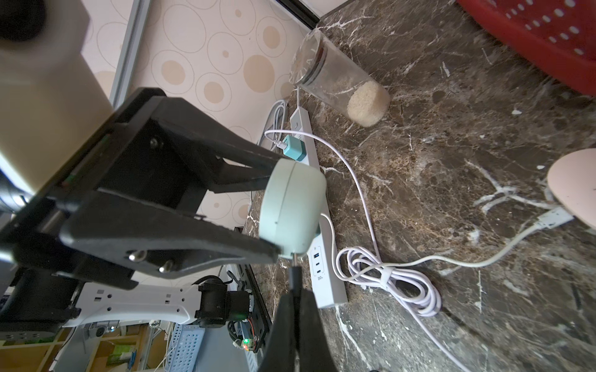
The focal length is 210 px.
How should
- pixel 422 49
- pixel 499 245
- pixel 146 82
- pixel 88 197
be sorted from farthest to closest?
pixel 146 82, pixel 422 49, pixel 499 245, pixel 88 197

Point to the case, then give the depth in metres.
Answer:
(292,205), 0.088 metres

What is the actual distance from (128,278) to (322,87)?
278mm

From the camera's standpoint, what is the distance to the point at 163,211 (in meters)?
0.09

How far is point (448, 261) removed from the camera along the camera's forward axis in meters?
0.22

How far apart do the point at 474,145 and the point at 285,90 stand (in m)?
0.63

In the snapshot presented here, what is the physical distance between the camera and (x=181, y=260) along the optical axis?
11.7 centimetres

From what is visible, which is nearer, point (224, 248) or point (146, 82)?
point (224, 248)

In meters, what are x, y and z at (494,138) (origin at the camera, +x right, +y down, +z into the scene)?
(0.204, -0.044, 0.214)

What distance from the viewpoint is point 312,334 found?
0.222 ft

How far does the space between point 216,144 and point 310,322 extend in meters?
0.09

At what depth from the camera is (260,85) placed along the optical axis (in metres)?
0.70

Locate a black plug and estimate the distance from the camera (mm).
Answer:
[295, 273], 95 mm

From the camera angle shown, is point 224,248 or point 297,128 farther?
point 297,128

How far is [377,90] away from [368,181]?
13.2 cm

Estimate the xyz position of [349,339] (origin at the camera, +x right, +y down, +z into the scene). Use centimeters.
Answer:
(7.5, 20.5, 29.6)

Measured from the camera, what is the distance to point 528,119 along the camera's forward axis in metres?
0.20

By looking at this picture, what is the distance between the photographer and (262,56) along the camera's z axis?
67.7cm

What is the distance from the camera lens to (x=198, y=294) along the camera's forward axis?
456 mm
